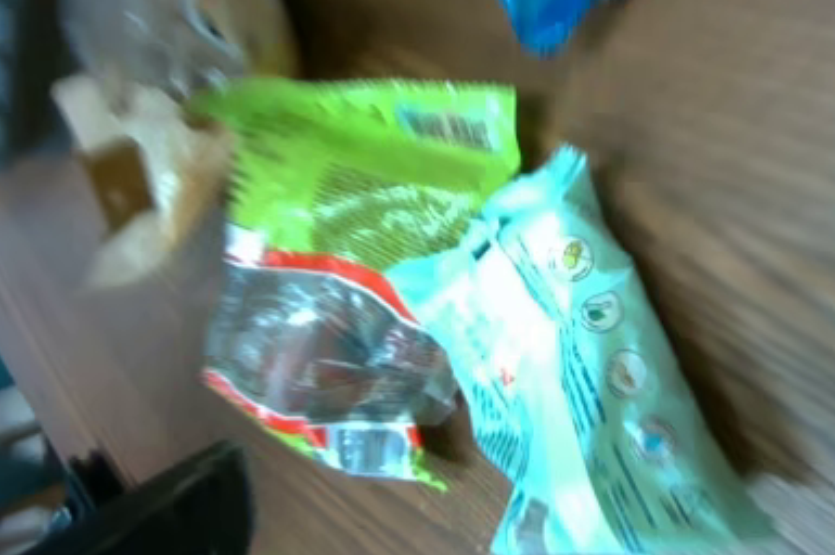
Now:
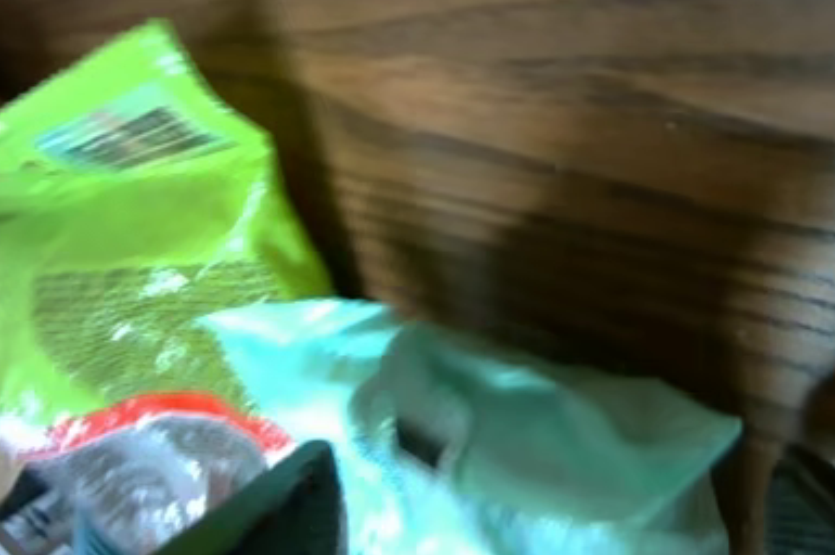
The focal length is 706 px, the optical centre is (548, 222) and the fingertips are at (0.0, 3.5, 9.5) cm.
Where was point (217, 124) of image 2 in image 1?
[504, 145]
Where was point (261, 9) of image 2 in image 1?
[544, 105]
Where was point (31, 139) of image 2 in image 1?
[393, 100]
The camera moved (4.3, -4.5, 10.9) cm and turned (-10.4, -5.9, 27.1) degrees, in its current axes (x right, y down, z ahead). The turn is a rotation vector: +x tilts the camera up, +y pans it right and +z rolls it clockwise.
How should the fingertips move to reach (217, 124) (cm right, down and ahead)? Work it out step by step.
In image 1: (504, 145)
Lens distortion: small
Without the rotation = (504, 145) rotated by (10.4, 5.9, -27.1) degrees = (512, 29)
Parallax in x = 512 - 217 = 295 px
Pixels from centre = 512 - 548 = -36 px
Depth = (focal length × move right - pixels from centre × move ahead) / parallax = (706 × 4.3 - (-36) × 10.9) / 295 = (3035.8 - (-392.4)) / 295 = 3428.2 / 295 = 11.6 cm
Right of the camera = (x - centre x) × depth / focal length = (217 - 548) × 11.6 / 706 = -5.4 cm
Down from the camera = (y - centre y) × depth / focal length = (124 - 222) × 11.6 / 706 = -1.6 cm
From the fingertips = (right, down, depth) - fingertips = (-5.4, -1.6, 11.6) - (0.0, 3.5, 9.5) = (-5.4, -5.1, 2.1) cm
Would the fingertips close on that exact spot? no
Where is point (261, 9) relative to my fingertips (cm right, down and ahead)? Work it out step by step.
In image 1: (544, 105)
Lens distortion: small
Without the rotation = (544, 105) rotated by (10.4, 5.9, -27.1) degrees = (530, -29)
Parallax in x = 530 - 261 = 269 px
Pixels from centre = 530 - 548 = -18 px
Depth = (focal length × move right - pixels from centre × move ahead) / parallax = (706 × 4.3 - (-18) × 10.9) / 269 = (3035.8 - (-196.2)) / 269 = 3232 / 269 = 12.0 cm
Right of the camera = (x - centre x) × depth / focal length = (261 - 548) × 12.0 / 706 = -4.9 cm
Down from the camera = (y - centre y) × depth / focal length = (9 - 222) × 12.0 / 706 = -3.6 cm
From the fingertips = (right, down, depth) - fingertips = (-4.9, -3.6, 12.0) - (0.0, 3.5, 9.5) = (-4.9, -7.1, 2.5) cm
Would the fingertips close on that exact spot? no
